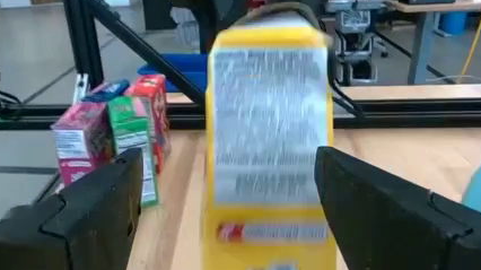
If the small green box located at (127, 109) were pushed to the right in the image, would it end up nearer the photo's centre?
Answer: Yes.
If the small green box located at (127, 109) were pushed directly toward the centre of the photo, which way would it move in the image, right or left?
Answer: Right.
